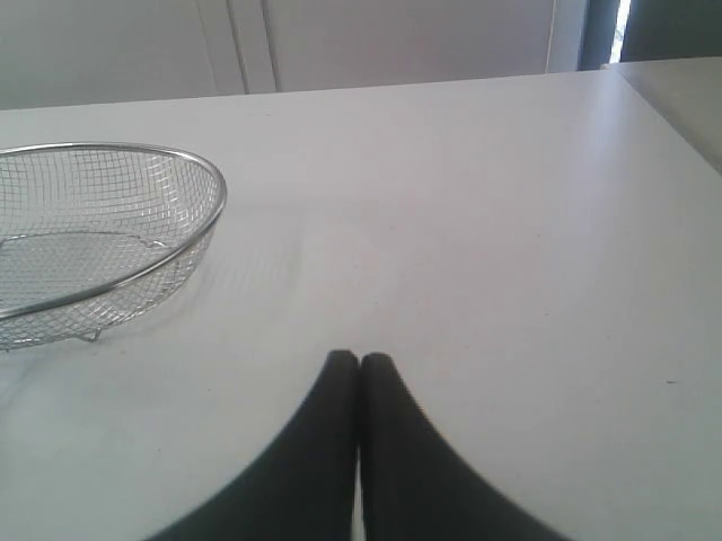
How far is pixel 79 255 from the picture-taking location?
1.444 feet

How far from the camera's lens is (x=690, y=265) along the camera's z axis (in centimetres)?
36.8

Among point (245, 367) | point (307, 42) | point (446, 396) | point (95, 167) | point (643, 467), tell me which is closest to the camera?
point (643, 467)

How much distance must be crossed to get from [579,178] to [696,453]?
0.256 metres

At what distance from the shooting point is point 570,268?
0.376m

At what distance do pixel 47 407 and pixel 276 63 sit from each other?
0.804 metres

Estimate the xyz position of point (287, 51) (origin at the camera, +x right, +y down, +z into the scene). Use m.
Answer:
(-0.129, -0.349, 0.992)

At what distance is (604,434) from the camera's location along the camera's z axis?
275 mm

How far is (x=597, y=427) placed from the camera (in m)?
0.279

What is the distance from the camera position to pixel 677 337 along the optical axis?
1.051 feet

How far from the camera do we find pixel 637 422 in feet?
0.915

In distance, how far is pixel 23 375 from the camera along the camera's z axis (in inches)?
13.57

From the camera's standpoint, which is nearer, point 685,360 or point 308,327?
point 685,360

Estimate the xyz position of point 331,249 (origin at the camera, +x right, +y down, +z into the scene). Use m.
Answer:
(-0.022, 0.002, 0.420)

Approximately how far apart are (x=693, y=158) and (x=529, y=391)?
0.985ft

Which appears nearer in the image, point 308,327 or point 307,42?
point 308,327

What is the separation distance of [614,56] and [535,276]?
2.380 feet

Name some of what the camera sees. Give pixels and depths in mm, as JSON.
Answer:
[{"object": "basket", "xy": [103, 241], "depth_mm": 454}]
